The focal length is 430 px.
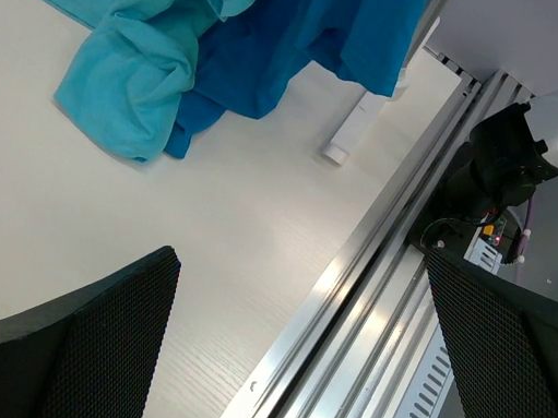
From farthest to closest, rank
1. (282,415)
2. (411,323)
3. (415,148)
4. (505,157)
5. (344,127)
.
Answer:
(415,148)
(344,127)
(411,323)
(505,157)
(282,415)

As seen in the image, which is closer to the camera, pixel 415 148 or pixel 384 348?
pixel 384 348

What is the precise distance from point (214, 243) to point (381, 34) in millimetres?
247

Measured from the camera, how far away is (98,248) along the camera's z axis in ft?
1.312

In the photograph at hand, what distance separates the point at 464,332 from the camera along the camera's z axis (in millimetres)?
116

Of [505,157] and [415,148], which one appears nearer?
[505,157]

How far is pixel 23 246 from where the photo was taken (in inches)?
15.16

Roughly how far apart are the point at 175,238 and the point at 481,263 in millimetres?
358

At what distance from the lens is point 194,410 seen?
0.361 metres

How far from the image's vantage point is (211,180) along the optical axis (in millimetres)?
460

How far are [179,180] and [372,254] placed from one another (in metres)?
0.224

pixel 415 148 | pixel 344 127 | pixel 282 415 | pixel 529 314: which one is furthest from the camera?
pixel 415 148

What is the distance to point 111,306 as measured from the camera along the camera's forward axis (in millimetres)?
104

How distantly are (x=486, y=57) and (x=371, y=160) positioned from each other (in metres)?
0.340

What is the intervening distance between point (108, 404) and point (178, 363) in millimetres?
288

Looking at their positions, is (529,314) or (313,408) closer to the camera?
(529,314)

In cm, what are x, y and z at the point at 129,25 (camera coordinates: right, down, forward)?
(-15.5, -19.1, 44.8)

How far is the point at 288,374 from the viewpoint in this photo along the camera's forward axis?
39.3 cm

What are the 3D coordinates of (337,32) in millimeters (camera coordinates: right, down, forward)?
(52, -156, 370)

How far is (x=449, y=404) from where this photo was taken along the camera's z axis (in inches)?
16.36

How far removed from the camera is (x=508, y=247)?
0.526m

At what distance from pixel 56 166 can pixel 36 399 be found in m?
0.394

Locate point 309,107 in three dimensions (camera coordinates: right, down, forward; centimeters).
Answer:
(3.9, -13.0, 54.2)
